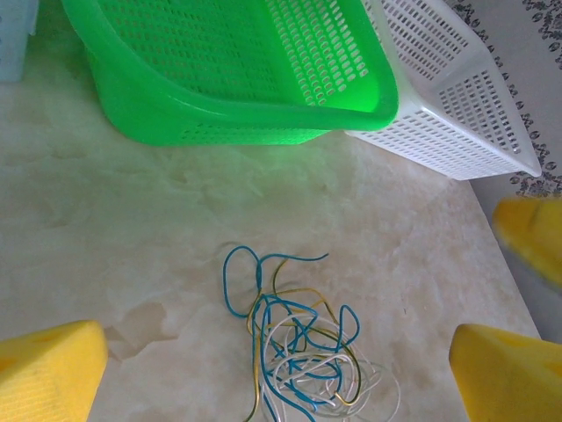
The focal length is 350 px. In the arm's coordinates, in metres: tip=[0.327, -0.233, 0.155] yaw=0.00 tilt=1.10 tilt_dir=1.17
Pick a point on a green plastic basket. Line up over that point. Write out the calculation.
Green plastic basket: at (188, 70)
Going straight down, the gripper lands at: (125, 371)
Error right in the image ≈ 0.000 m
Error up in the image ≈ 0.233 m
Image right, in the arm's axes = (cos(yaw), sin(yaw)) = (cos(0.00), sin(0.00)) = (1.000, 0.000)
Image up, in the arm's axes = (-sin(yaw), cos(yaw)) = (0.000, 1.000)
Move = error right * image right + error up * image up = 0.000 * (1.000, 0.000) + 0.233 * (0.000, 1.000) = (0.000, 0.233) m
Goal = tip + move = (0.327, -0.233) + (0.000, 0.233) = (0.327, 0.000) m
Distance to move = sqrt(0.000^2 + 0.233^2) = 0.233 m
Lined up before moving (within 0.02 m)? 0.233 >= 0.02, so no
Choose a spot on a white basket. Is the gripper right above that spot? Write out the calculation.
White basket: at (459, 127)
Going straight down, the gripper lands at: (125, 371)
Error right in the image ≈ 0.246 m
Error up in the image ≈ 0.230 m
Image right, in the arm's axes = (cos(yaw), sin(yaw)) = (cos(0.00), sin(0.00)) = (1.000, 0.000)
Image up, in the arm's axes = (-sin(yaw), cos(yaw)) = (0.000, 1.000)
Move = error right * image right + error up * image up = 0.246 * (1.000, 0.000) + 0.230 * (0.000, 1.000) = (0.246, 0.230) m
Goal = tip + move = (0.327, -0.233) + (0.246, 0.230) = (0.573, -0.003) m
Distance to move = sqrt(0.246^2 + 0.230^2) = 0.337 m
Lined up (within 0.02 m)? 0.337 >= 0.02, so no
